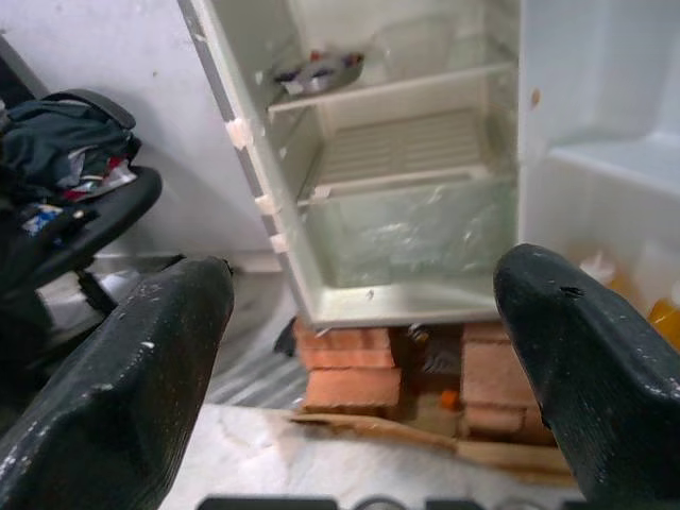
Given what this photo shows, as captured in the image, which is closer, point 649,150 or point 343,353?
point 649,150

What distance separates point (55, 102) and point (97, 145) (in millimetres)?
175

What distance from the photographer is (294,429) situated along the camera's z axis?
94.9 centimetres

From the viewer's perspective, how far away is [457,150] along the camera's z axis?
747 mm

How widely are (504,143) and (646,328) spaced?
732mm

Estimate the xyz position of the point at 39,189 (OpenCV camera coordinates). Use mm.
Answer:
(-654, -139, 939)

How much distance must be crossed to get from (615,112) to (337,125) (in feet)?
2.000

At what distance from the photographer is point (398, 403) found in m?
0.895

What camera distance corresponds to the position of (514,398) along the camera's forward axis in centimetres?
73.0

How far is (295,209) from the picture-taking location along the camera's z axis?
2.601 feet

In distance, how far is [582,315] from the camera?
6.9cm

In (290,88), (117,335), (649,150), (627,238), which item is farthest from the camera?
(290,88)

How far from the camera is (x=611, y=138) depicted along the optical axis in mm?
408

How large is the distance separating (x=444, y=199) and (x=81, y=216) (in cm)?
76.0

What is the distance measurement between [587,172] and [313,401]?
0.692 meters

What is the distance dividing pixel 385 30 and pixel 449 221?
0.378 metres

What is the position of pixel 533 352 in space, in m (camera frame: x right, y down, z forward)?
(0.037, 0.019, 0.084)

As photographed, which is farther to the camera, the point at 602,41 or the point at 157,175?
the point at 157,175

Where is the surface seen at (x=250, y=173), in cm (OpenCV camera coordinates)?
(-14.1, -12.3, 66.8)

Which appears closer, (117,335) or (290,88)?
(117,335)

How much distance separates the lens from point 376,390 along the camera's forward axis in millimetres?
896

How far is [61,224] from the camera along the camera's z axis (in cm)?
90.1

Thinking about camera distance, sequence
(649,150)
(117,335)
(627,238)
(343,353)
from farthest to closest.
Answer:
(343,353) > (627,238) > (649,150) > (117,335)
